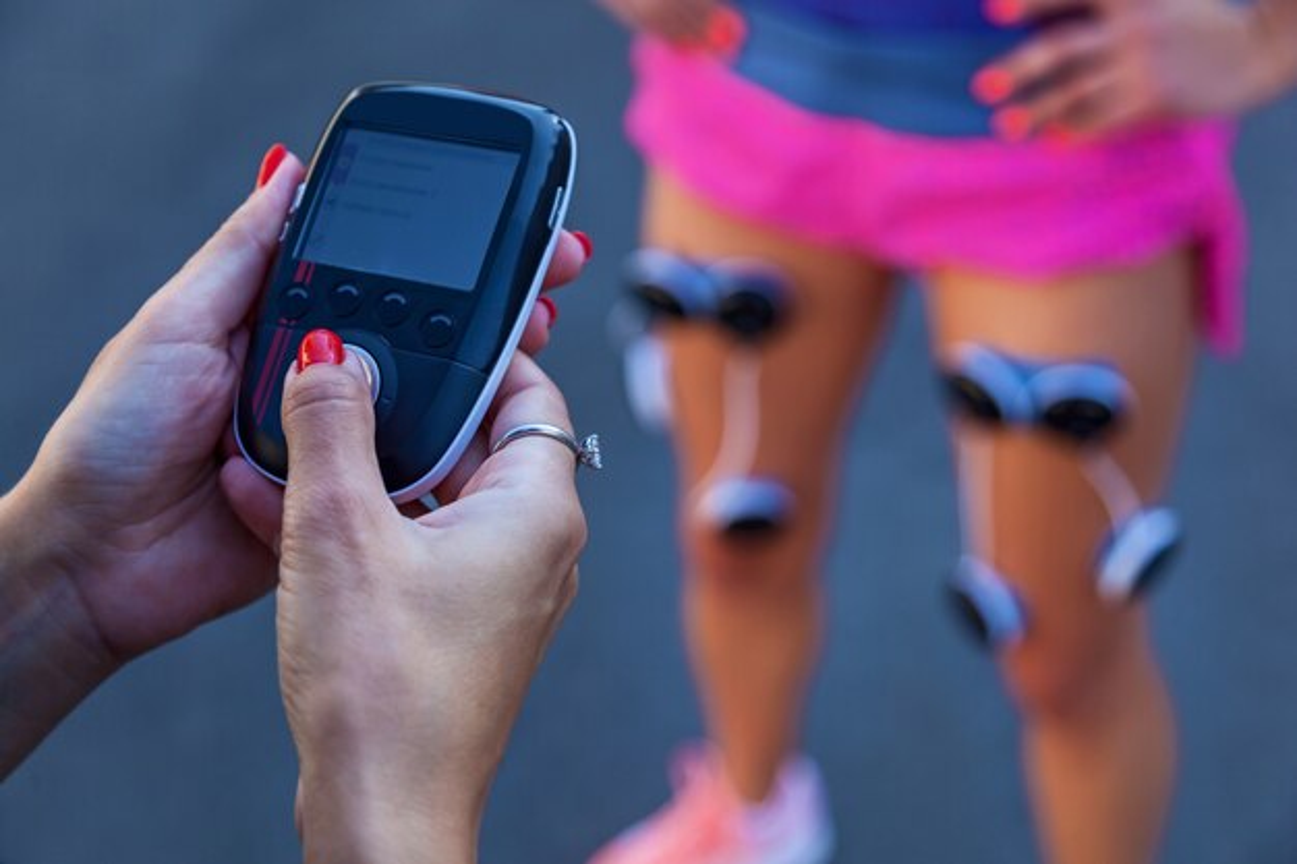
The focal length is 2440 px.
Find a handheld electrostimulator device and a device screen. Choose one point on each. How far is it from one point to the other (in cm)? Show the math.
Handheld electrostimulator device: pixel (413, 268), depth ≈ 63.5 cm
Device screen: pixel (411, 208), depth ≈ 64.3 cm
Gap across the image ≈ 1.6 cm
Depth gap = 64.3 − 63.5 = 0.8 cm
Distance = √(gap across the image² + depth gap²) = √(1.6² + 0.8²) = 1.8 cm
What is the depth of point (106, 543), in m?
0.630
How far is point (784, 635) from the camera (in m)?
0.809
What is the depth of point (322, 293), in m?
0.633
